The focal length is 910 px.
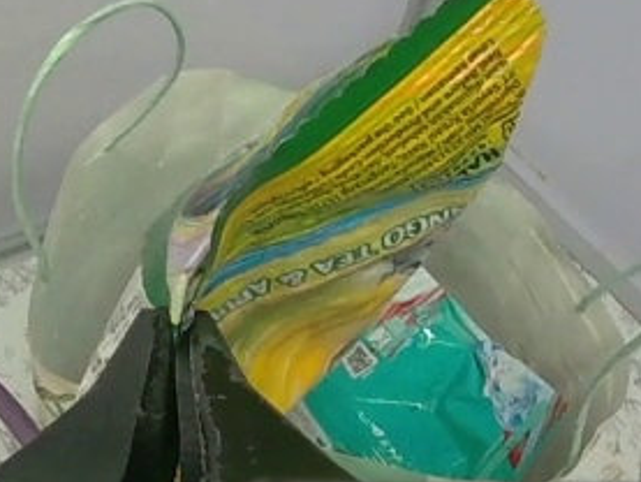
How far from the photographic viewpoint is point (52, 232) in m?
0.33

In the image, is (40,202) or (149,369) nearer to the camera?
(149,369)

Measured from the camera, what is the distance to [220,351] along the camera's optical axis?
0.12 m

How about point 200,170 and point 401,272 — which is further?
point 200,170

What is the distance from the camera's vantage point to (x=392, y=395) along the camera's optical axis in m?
0.36

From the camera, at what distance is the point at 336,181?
135 millimetres

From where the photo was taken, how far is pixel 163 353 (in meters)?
0.12

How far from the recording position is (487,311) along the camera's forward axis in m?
0.39

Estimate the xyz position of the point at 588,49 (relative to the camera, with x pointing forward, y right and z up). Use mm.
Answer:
(702, 195, 142)

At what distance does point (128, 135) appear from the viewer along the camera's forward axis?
379 mm

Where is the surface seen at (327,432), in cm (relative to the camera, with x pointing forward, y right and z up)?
(36.1, 0.2, -7.5)

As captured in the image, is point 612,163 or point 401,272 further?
point 612,163

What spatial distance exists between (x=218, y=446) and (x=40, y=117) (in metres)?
0.56

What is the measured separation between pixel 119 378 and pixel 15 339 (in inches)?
20.08

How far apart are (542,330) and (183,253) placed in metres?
0.26

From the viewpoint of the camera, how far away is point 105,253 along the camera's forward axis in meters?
0.40

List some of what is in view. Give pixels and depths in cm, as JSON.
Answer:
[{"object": "paper bag", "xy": [91, 200], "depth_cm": 36.8}, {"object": "yellow-green snack packet", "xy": [369, 172], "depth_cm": 13.5}]
